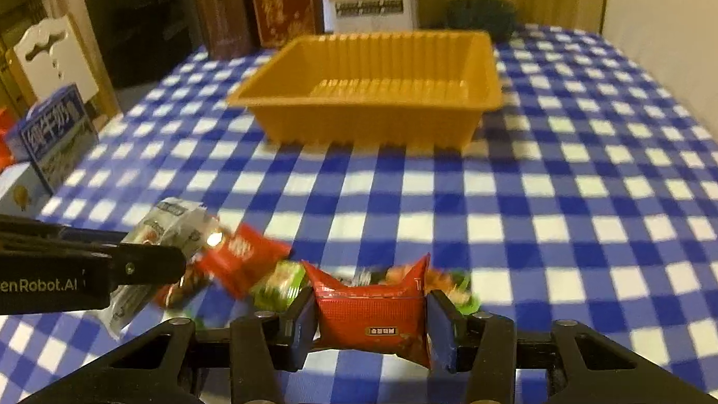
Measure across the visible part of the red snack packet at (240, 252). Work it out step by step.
Actual span ≈ 4.3 cm
Opposite edges: (222, 237), (266, 275)
Apparent span = √((266 - 222)² + (275 - 237)²) = 58 px
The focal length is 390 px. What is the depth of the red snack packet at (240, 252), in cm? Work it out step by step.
Distance = focal length × actual span / apparent span = 390 × 4.3 / 58 = 28.9 cm
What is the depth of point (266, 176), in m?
0.38
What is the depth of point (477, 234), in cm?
29.4
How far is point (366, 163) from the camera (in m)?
0.38
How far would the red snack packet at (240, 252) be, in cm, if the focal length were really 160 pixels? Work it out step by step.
Distance = focal length × actual span / apparent span = 160 × 4.3 / 58 = 11.9 cm
